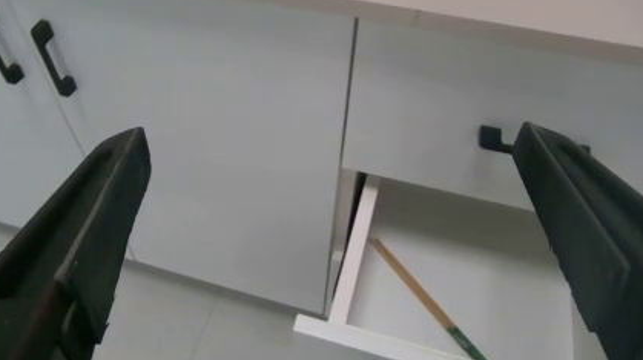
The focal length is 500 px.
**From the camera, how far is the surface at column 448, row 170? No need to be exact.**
535 millimetres

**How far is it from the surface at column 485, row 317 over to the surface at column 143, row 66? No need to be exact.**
516 millimetres

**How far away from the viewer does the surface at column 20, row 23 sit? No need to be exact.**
516 millimetres

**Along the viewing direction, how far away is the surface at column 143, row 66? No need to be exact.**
520 millimetres

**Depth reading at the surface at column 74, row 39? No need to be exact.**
513 millimetres

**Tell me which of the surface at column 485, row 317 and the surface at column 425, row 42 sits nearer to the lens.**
the surface at column 425, row 42

